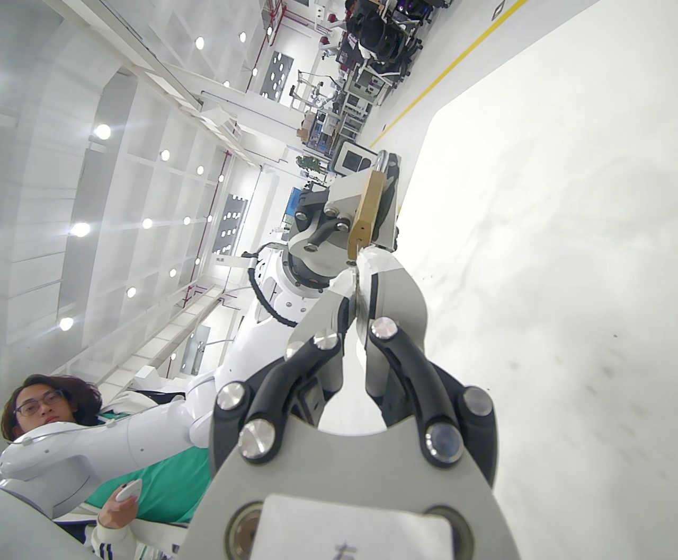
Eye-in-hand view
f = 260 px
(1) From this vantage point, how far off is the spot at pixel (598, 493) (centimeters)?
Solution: around 13.5 centimeters
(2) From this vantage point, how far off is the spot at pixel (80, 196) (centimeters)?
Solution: around 396.1 centimeters
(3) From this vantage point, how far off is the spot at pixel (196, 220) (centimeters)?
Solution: around 709.3 centimeters
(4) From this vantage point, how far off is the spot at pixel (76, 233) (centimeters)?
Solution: around 402.8 centimeters
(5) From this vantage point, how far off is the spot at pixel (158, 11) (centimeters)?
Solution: around 376.4 centimeters
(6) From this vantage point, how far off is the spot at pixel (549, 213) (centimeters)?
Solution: around 23.1 centimeters
